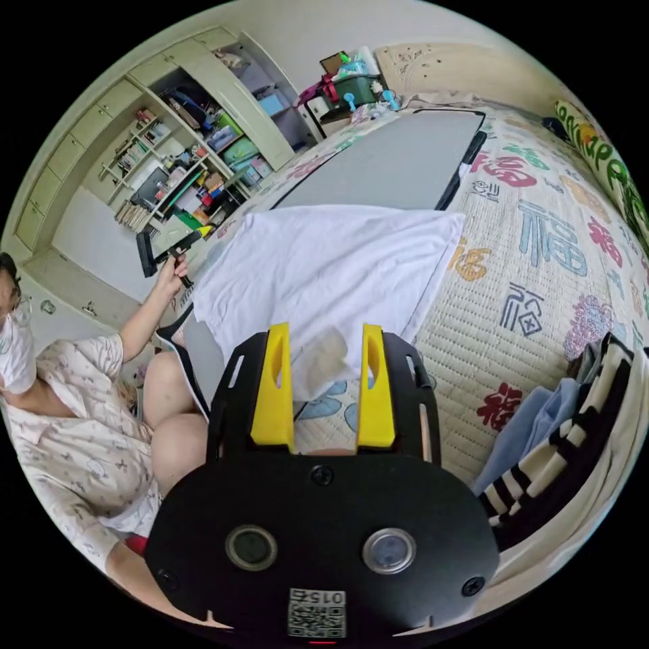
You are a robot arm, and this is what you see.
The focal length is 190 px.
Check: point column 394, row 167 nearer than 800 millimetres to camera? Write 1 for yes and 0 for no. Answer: 1
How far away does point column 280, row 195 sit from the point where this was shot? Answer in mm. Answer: The image puts point column 280, row 195 at a depth of 574 millimetres.
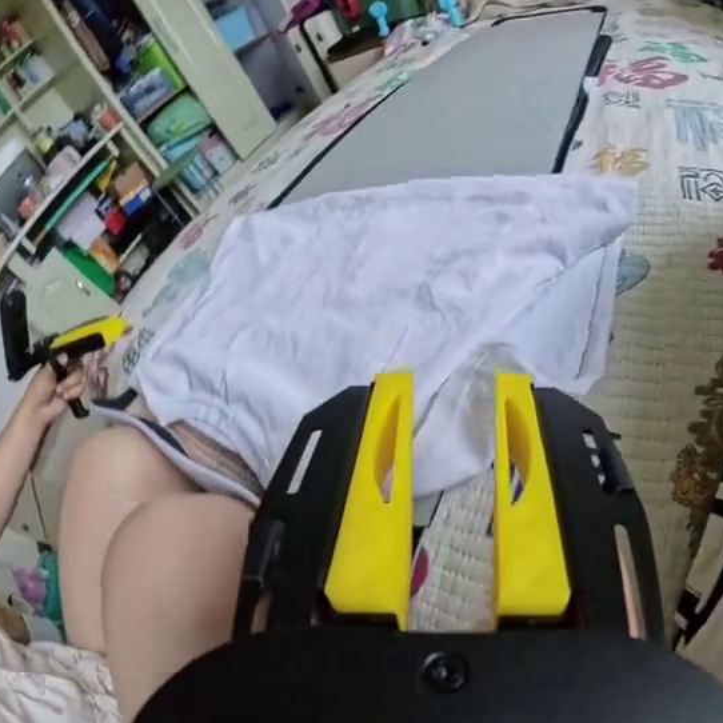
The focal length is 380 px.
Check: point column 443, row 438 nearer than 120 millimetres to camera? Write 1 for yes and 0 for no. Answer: 0
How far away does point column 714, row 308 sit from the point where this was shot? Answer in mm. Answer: The image puts point column 714, row 308 at a depth of 210 millimetres.
